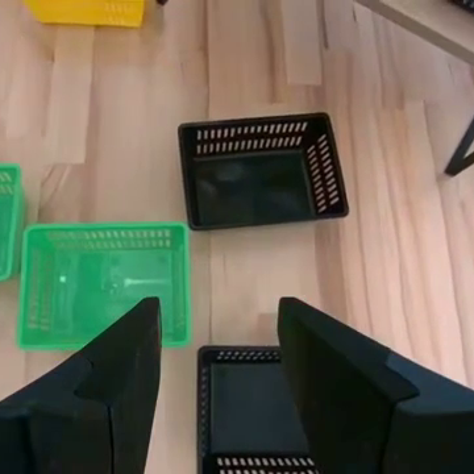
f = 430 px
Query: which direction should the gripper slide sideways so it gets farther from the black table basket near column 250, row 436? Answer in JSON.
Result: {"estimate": "left"}
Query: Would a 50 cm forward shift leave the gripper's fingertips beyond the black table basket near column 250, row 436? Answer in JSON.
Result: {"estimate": true}
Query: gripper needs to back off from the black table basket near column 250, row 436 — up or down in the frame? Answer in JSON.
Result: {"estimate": "up"}
